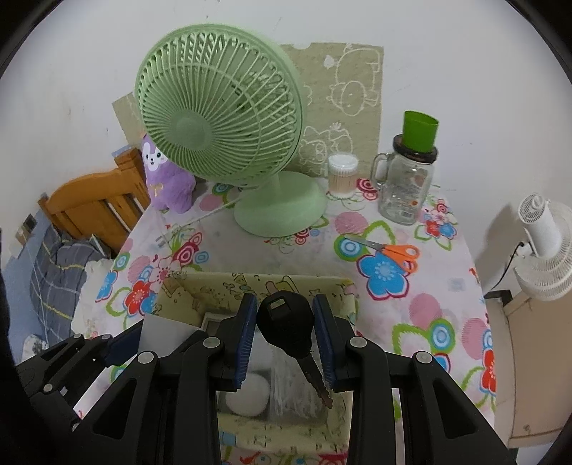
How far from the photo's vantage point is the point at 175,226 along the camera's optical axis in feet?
1.39

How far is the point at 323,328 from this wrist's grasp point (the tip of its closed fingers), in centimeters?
4.2

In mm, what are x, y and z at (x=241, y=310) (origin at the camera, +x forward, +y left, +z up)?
(103, 21, -32)

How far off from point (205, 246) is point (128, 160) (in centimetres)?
33.4

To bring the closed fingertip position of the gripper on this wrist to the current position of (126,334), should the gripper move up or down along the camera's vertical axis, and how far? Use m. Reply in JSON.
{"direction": "down", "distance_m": 0.023}

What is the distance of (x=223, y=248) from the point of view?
365 mm

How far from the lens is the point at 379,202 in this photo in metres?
0.37

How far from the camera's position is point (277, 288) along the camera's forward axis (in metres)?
0.21

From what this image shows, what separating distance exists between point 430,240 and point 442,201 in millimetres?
130

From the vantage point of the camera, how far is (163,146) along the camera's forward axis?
0.774 feet

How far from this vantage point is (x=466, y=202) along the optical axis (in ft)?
1.42

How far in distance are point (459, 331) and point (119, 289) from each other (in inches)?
22.82

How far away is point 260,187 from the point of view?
0.38 meters

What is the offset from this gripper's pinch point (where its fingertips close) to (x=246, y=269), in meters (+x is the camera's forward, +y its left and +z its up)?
(0.204, 0.060, -0.002)

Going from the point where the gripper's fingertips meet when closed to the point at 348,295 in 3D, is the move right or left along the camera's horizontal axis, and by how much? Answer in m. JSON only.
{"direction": "right", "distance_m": 0.055}

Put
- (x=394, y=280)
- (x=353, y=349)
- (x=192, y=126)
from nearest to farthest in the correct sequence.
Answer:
(x=353, y=349), (x=192, y=126), (x=394, y=280)

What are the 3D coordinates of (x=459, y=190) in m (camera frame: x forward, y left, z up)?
(0.412, -0.442, 0.138)

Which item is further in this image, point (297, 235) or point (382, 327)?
point (297, 235)

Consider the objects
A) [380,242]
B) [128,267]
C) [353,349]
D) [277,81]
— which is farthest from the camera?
[128,267]

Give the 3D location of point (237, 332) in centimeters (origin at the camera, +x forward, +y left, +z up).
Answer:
(8.6, 2.0, -3.7)

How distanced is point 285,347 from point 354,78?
0.41 metres

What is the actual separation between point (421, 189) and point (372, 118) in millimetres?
172

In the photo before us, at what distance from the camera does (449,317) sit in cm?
23.3

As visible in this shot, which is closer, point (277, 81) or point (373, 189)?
point (277, 81)

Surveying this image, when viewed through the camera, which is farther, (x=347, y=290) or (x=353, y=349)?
(x=347, y=290)

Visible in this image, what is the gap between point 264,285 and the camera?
0.689 feet

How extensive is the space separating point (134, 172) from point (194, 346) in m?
0.56
